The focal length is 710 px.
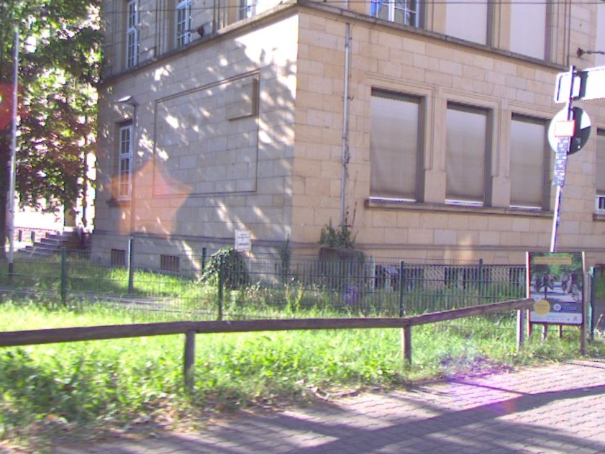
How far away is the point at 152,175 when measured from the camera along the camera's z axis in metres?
20.9

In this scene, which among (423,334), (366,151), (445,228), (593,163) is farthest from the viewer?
(593,163)

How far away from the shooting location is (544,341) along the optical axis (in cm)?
919

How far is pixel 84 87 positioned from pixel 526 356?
70.7ft

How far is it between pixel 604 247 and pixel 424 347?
16.5 m

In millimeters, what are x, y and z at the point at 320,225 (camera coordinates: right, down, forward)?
(377, -30, 15699)

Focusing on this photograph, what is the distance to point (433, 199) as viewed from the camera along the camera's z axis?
58.4 feet

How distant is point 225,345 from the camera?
7281 millimetres

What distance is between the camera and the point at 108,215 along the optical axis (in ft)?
77.3

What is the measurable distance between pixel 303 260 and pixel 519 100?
826cm

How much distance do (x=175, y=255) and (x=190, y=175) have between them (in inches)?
85.3

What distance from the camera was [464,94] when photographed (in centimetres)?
1848

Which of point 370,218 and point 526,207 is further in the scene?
point 526,207

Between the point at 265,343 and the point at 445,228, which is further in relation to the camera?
the point at 445,228

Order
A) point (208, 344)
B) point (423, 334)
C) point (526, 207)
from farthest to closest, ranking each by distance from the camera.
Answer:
1. point (526, 207)
2. point (423, 334)
3. point (208, 344)

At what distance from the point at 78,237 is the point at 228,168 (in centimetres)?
1474

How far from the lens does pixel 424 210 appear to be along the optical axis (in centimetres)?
1764

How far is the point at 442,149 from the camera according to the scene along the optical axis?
707 inches

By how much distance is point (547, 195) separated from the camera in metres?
21.2

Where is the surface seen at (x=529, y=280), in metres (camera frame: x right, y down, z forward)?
(2.93, 0.67, 9.50)

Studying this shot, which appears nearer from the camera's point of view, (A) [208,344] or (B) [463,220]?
(A) [208,344]

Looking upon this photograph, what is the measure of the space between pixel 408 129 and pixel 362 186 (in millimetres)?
2194

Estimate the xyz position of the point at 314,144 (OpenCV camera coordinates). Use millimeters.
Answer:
(220, -1721, 15553)
